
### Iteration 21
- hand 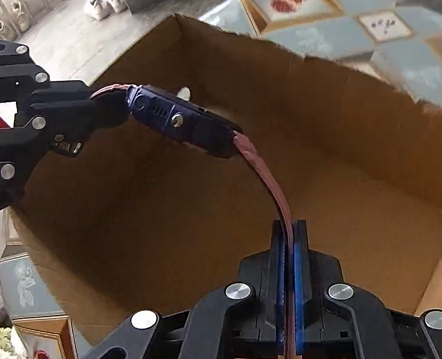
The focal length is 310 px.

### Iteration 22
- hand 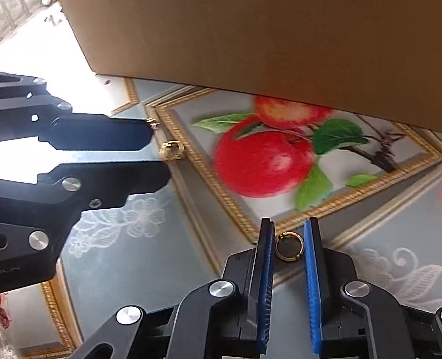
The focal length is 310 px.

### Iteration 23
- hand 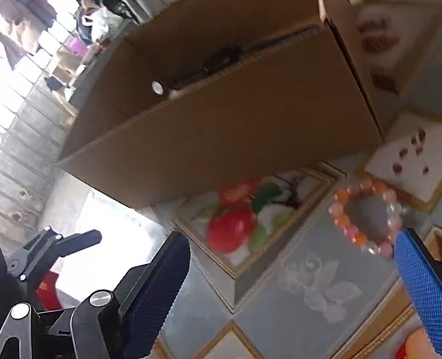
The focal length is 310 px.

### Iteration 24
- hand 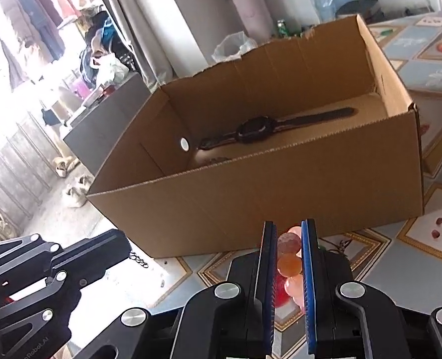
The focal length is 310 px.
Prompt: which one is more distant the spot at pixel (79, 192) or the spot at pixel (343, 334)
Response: The spot at pixel (79, 192).

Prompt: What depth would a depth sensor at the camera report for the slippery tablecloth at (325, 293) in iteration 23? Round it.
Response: ~7 in.

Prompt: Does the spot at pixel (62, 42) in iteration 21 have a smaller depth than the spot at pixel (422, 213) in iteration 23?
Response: No.

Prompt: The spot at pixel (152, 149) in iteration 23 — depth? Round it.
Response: ~9 in.

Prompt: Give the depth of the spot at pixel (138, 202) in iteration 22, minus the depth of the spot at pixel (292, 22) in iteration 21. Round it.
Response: -8 in.

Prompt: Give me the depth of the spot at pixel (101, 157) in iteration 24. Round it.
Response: ~64 in.

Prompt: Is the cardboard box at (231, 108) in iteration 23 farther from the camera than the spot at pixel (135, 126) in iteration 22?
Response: Yes.

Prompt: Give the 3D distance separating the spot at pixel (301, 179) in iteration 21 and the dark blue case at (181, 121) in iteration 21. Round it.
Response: ~6 in.

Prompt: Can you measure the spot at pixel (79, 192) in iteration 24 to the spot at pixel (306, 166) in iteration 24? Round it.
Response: ~72 in.

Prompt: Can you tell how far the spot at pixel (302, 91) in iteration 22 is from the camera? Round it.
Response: ~6 in.

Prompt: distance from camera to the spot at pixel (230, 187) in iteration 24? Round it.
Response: ~9 in.

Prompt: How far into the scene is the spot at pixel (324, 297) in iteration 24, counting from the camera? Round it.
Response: ~3 in.

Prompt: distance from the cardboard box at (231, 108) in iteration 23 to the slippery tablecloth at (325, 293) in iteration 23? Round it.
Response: ~5 in.

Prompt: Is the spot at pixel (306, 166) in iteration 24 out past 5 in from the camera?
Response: Yes.

